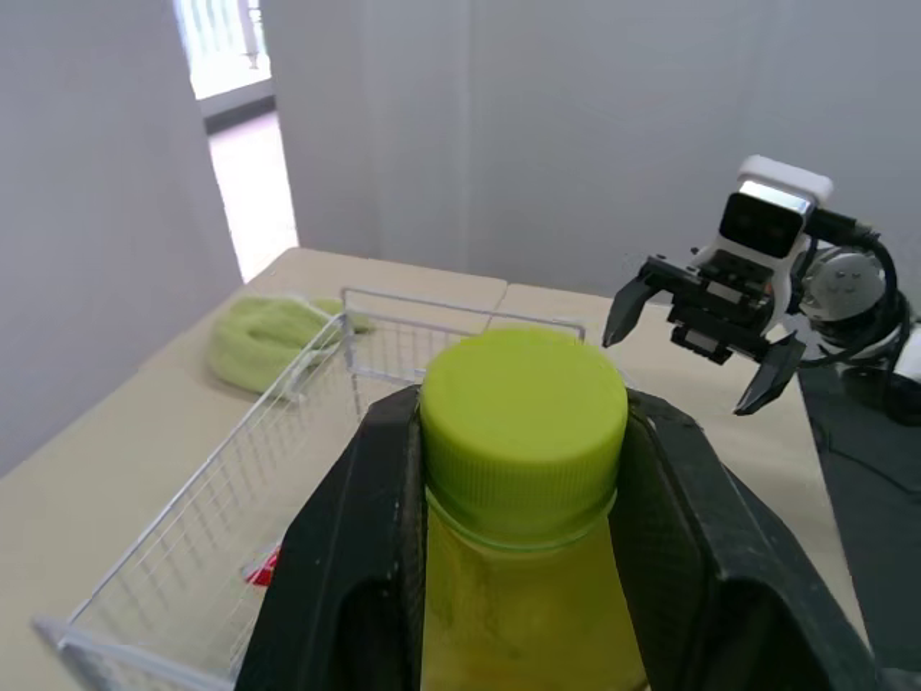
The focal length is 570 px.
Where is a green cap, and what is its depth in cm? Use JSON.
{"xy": [523, 403], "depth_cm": 8.1}
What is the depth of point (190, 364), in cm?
67.8
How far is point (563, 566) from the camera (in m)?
0.086
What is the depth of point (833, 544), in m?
0.484
